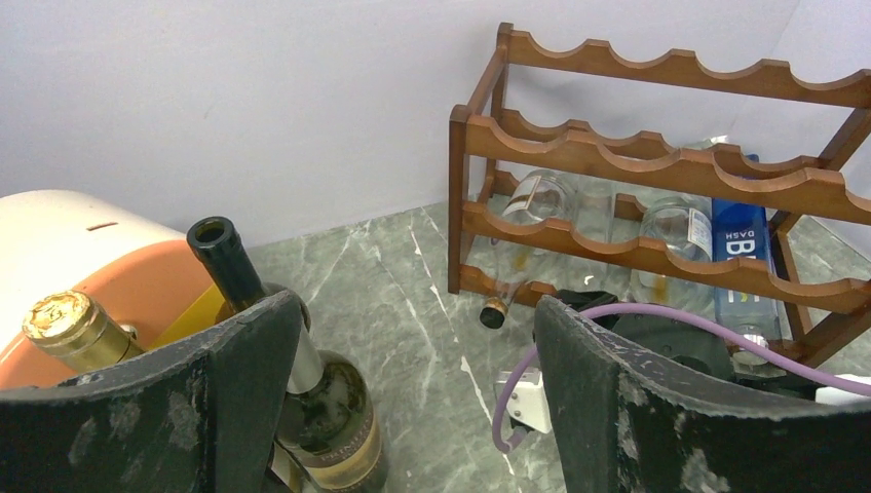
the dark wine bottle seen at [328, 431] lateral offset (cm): 6.6 to the left
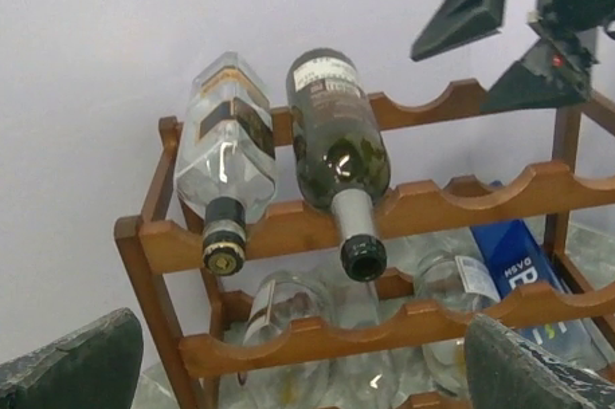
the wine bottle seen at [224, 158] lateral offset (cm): 7.1 to the left
